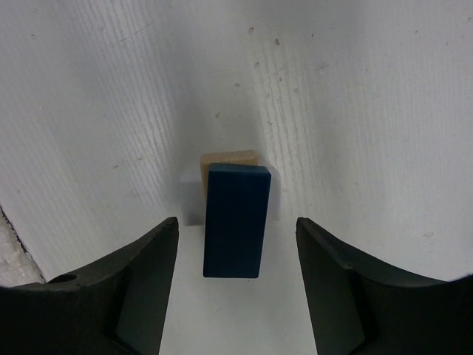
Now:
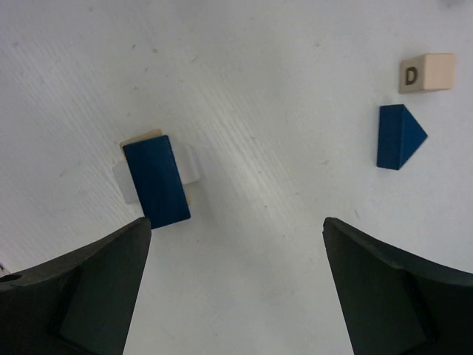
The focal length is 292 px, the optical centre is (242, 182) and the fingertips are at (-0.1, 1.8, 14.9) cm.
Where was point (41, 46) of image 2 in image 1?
out of view
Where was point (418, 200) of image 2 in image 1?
out of view
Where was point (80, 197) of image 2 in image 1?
[131, 198]
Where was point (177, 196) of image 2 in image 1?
[253, 244]
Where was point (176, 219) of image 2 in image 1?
[243, 272]
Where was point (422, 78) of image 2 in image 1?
out of view
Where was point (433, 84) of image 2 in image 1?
out of view
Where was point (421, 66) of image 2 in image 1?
out of view
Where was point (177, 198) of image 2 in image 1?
[252, 246]
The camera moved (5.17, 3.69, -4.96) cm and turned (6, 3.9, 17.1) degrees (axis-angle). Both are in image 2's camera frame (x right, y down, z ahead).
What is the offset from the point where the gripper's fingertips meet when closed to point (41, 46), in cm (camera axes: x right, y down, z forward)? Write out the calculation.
Match in image 1: out of view, so can't triangulate
Depth ≈ 19.6 cm
Right of the camera ≈ -13.8 cm
Down from the camera ≈ -9.2 cm
From the fingertips = (right, down, depth) − fingertips = (-13.8, -9.2, 19.6) − (-0.1, 1.8, 14.9) = (-13.7, -11.0, 4.7) cm
Between the fingers? no
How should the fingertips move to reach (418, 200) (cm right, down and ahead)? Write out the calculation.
Match in image 1: out of view, so can't triangulate
Depth ≈ 29.0 cm
Right of the camera ≈ 17.7 cm
Down from the camera ≈ 1.9 cm
From the fingertips = (right, down, depth) − fingertips = (17.7, 1.9, 29.0) − (-0.1, 1.8, 14.9) = (17.8, 0.1, 14.1) cm
Between the fingers? no
